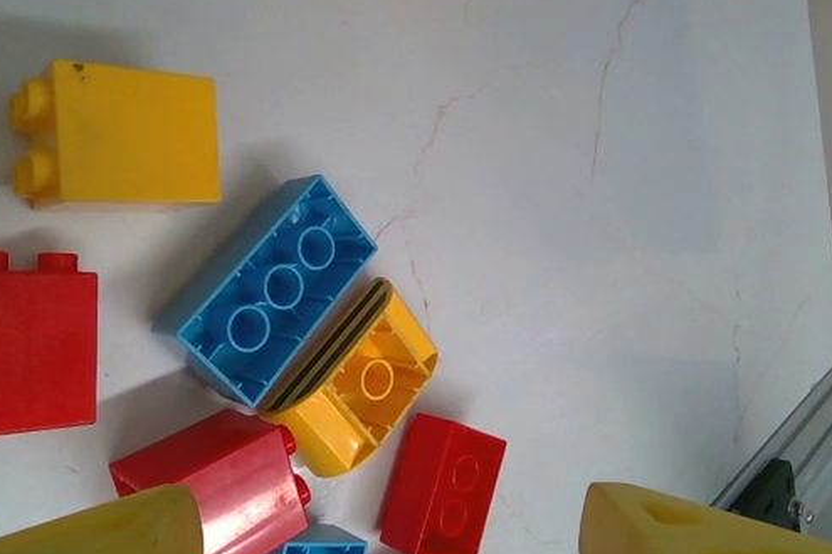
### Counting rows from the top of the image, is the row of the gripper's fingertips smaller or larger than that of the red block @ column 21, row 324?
The row number is larger for the gripper's fingertips.

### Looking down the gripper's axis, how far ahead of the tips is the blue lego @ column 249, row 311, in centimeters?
Approx. 9.3 cm.

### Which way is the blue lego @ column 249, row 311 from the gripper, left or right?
left

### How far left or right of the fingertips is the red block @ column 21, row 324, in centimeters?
It comes to 8.6 cm to the left.

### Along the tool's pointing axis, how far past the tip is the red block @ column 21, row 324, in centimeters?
Still 6.3 cm.

